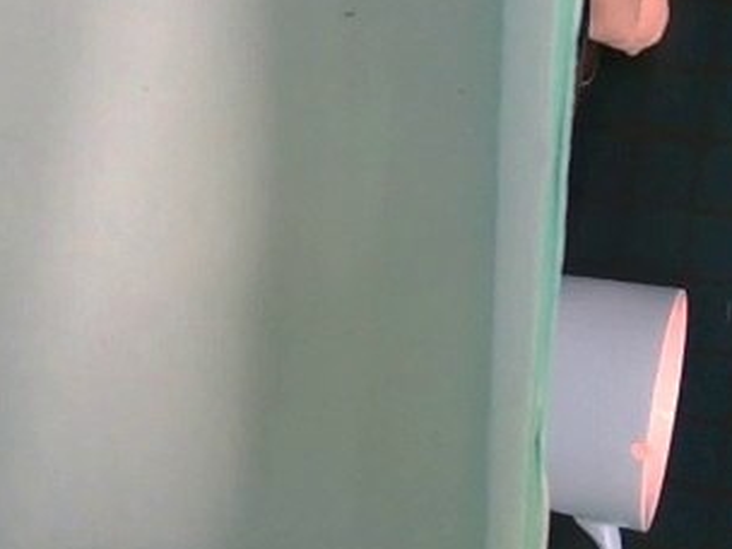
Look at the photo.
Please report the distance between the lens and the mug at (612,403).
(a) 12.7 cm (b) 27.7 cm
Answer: b
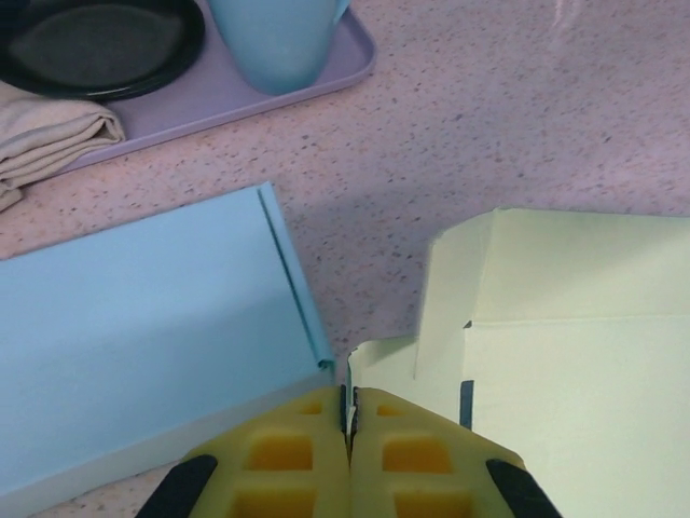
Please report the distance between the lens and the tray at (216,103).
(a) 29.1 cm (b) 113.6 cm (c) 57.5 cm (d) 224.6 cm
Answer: a
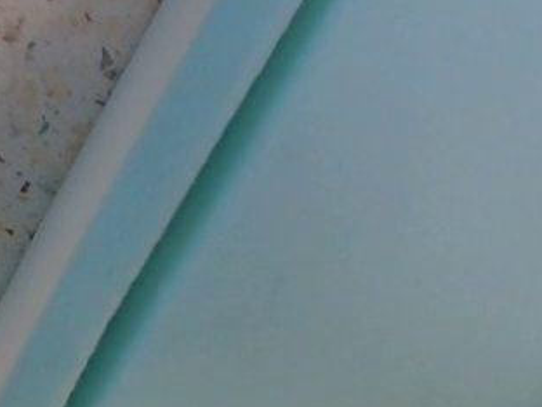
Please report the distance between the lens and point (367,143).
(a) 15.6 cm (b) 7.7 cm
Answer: b
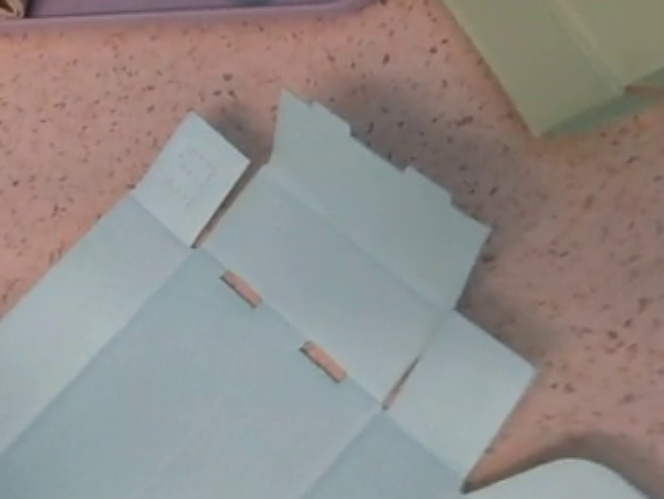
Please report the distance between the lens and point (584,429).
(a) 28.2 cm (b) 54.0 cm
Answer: a
